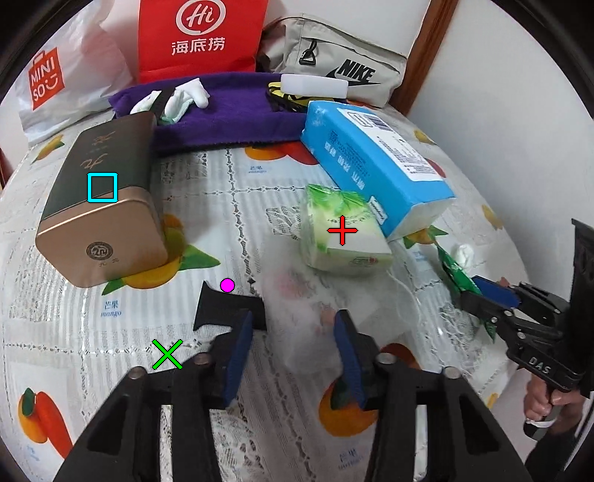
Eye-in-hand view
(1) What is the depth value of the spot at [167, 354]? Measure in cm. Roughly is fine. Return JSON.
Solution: {"estimate_cm": 11}
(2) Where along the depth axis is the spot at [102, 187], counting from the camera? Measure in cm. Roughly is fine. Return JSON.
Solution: {"estimate_cm": 8}
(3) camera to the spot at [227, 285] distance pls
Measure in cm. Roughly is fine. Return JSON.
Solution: {"estimate_cm": 14}
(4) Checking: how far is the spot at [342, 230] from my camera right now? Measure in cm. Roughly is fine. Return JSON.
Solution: {"estimate_cm": 14}
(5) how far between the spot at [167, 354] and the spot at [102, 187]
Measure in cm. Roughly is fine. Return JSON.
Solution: {"estimate_cm": 10}
